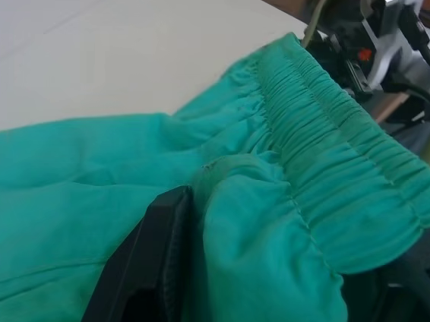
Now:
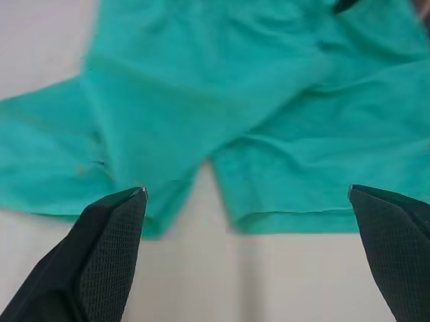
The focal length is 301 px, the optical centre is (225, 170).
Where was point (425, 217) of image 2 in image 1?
on the gripper
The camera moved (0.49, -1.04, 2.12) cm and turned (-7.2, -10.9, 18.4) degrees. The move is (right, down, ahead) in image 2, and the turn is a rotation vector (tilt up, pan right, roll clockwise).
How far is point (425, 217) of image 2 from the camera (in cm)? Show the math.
Same point in image 1: it moves with the camera, so can't triangulate
Depth by eye ≈ 6.9 cm
